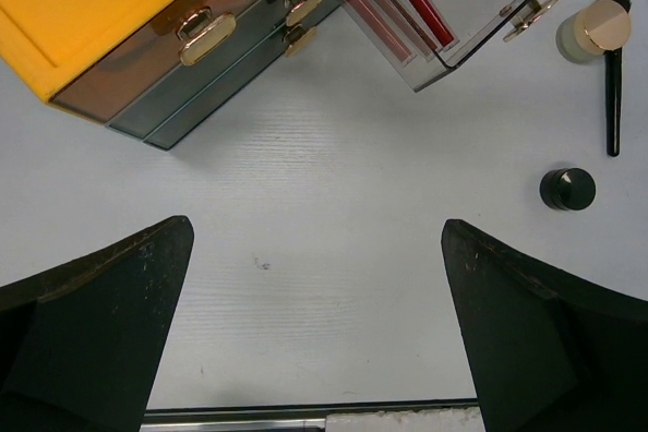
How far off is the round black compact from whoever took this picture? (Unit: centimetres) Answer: About 43.9 cm
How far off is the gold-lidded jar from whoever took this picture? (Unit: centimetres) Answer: About 44.1 cm
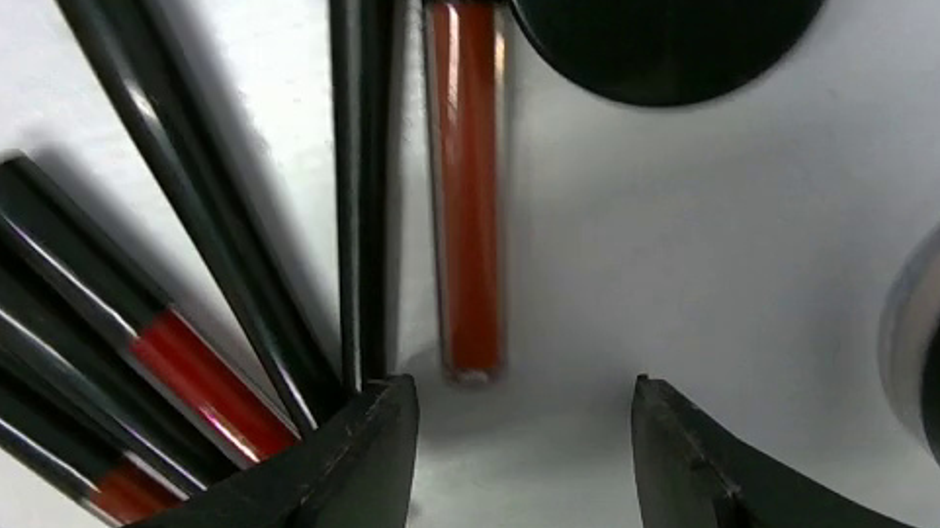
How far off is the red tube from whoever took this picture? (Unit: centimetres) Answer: About 13.0 cm
